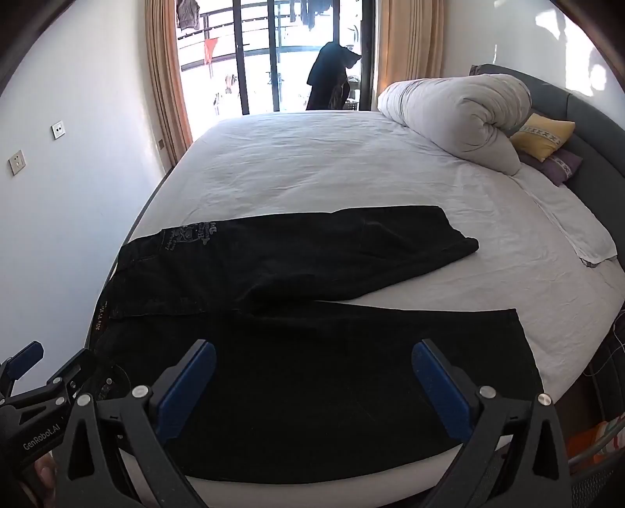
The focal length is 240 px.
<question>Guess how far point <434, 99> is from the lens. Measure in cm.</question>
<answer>Approximately 85.0 centimeters.</answer>
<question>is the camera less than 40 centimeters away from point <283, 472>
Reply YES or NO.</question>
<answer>YES.</answer>
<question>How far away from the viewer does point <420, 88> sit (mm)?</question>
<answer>Close to 987 millimeters.</answer>
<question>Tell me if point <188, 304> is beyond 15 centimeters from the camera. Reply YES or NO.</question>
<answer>YES.</answer>
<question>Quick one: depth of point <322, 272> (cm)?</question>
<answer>The depth is 37.3 centimeters.</answer>
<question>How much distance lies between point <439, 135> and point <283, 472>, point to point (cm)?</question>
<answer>That's roughly 127.7 centimeters.</answer>
